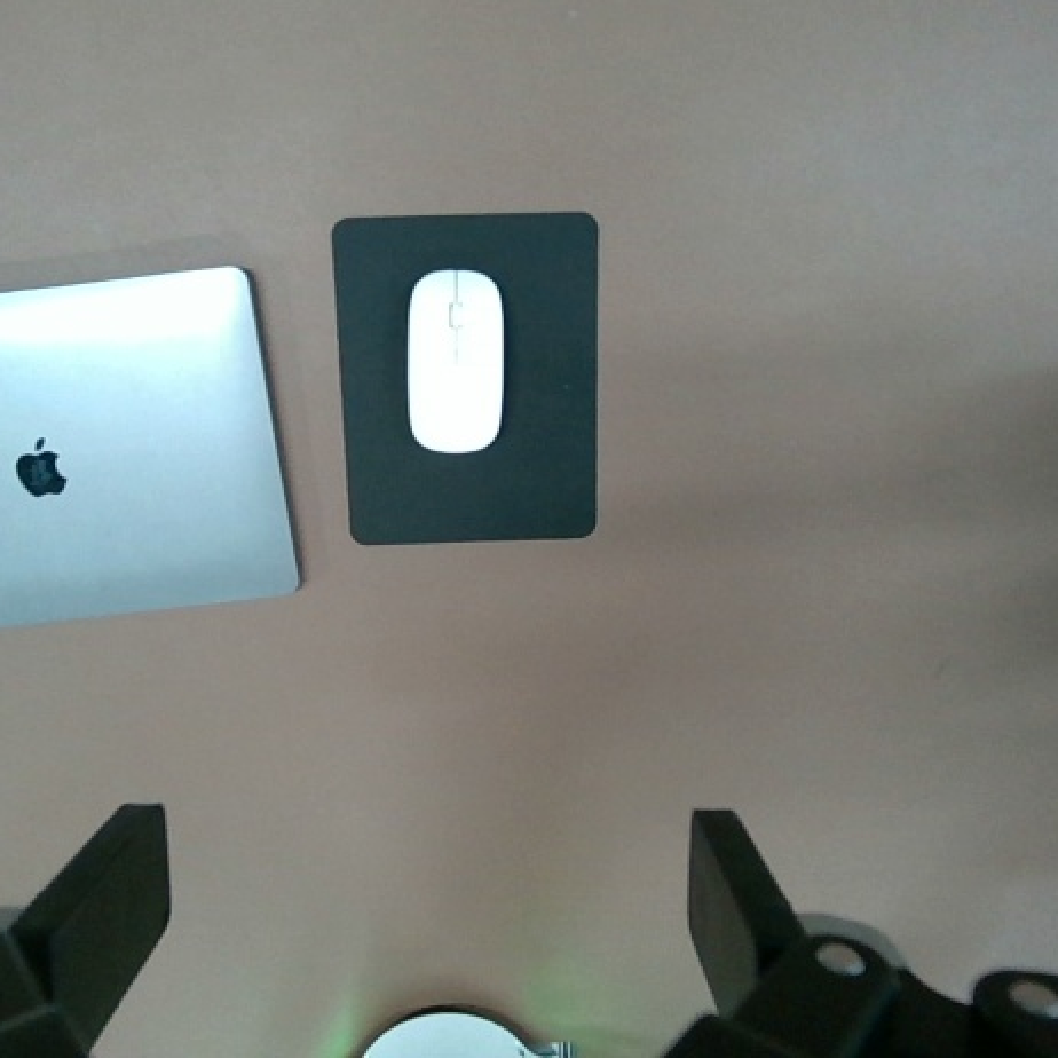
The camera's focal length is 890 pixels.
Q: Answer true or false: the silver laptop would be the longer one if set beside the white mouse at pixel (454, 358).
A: true
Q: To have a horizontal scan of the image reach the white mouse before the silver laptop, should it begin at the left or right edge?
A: right
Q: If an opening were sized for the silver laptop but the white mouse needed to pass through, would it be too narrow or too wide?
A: too wide
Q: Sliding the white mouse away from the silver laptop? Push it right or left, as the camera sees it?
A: right
